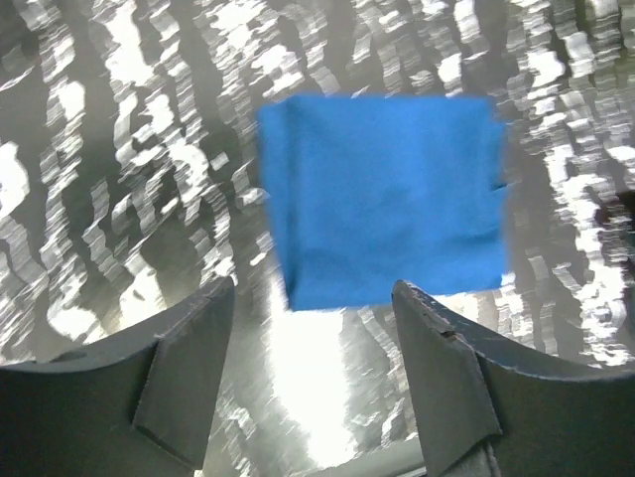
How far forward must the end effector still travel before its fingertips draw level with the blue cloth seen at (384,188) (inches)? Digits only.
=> 7.6
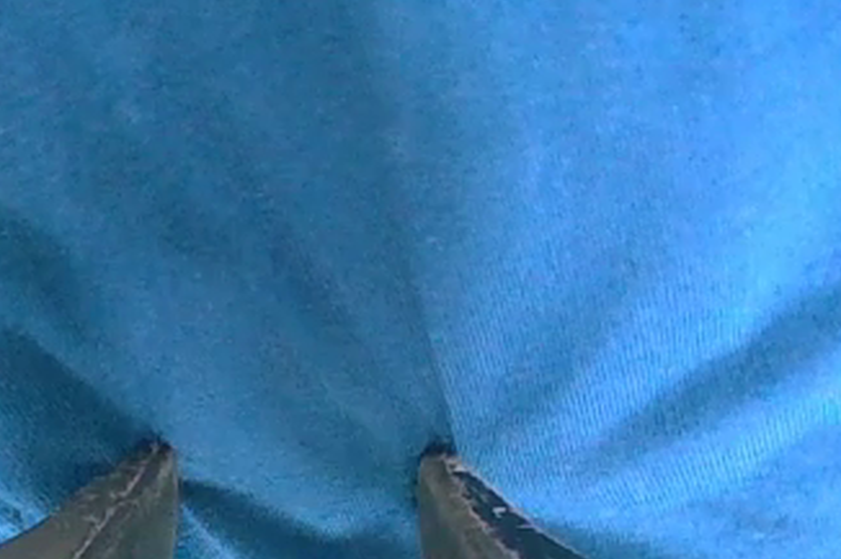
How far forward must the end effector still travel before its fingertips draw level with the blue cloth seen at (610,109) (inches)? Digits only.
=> 0.9
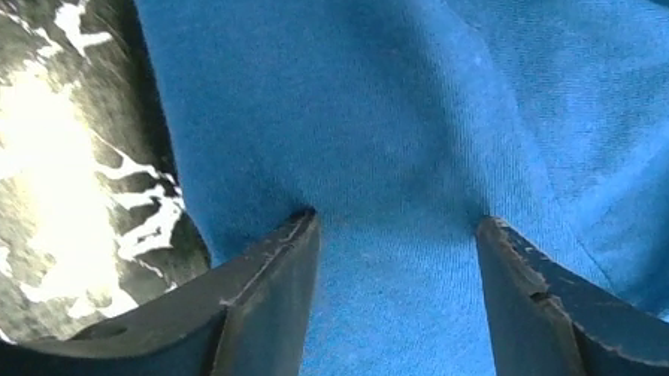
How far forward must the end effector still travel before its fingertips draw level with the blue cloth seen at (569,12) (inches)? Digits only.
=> 1.6
